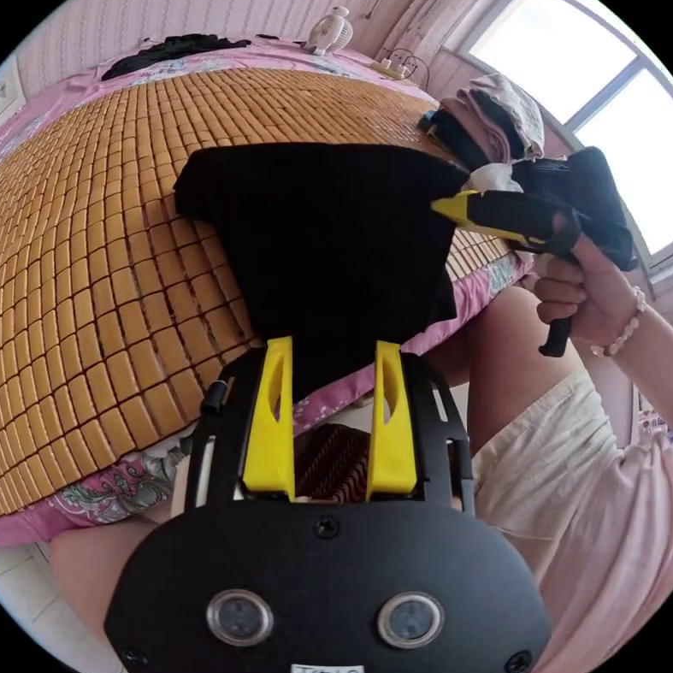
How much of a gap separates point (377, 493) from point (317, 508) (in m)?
0.020

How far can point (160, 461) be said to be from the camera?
0.131 metres

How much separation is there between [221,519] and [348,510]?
0.102 ft

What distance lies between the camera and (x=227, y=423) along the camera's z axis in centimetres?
7.5

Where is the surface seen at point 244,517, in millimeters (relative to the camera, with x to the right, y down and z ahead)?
(-22, 44, 46)

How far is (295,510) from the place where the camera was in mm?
49

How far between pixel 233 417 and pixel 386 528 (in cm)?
6.0

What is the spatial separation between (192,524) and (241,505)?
14 millimetres

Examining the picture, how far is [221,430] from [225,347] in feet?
0.390

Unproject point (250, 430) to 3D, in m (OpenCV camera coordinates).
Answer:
(-0.028, 0.031, 0.073)

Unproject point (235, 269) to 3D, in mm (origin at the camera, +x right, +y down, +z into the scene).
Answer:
(-87, -58, 193)

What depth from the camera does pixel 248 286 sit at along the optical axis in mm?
191

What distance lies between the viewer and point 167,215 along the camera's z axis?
0.190 metres

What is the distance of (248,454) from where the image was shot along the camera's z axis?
0.066m

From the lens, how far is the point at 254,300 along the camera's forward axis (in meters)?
0.190

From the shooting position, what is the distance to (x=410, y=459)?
6.6 centimetres

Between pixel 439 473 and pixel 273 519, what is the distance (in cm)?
4.9

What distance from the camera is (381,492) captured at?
0.060 meters
